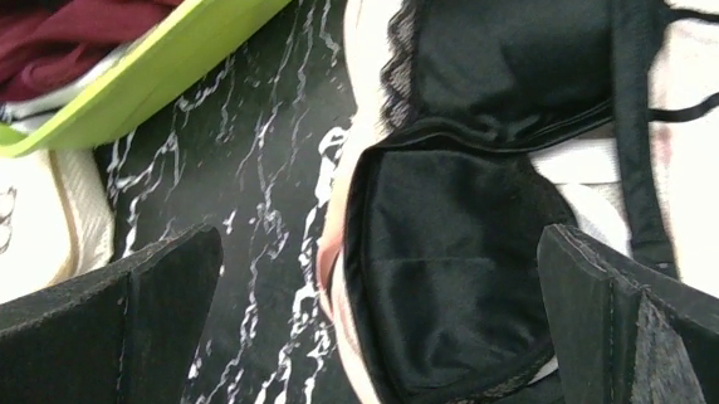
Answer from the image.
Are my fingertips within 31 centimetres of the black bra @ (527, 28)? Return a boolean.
True
